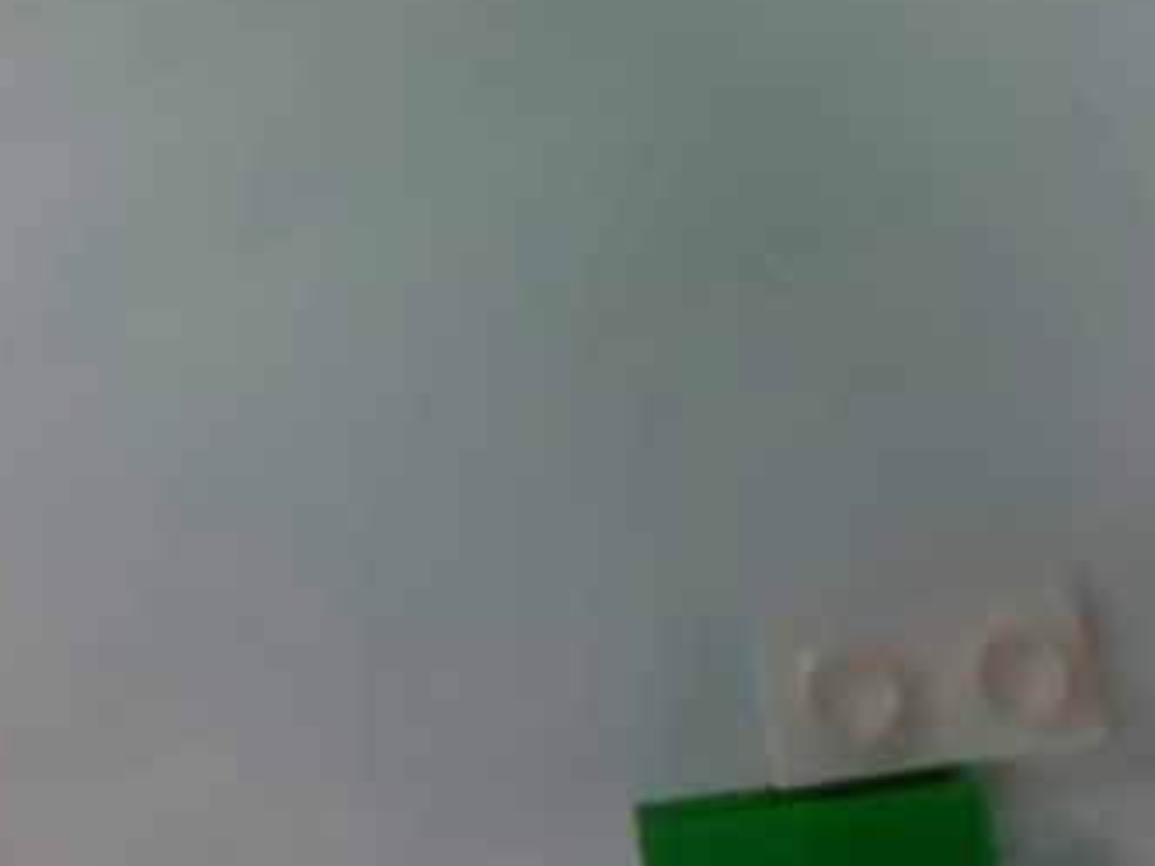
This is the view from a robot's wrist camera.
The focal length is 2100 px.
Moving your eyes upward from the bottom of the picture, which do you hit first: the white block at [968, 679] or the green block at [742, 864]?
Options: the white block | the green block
the green block

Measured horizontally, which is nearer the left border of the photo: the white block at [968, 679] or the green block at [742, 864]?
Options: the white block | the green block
the green block

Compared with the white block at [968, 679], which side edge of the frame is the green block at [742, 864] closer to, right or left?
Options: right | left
left

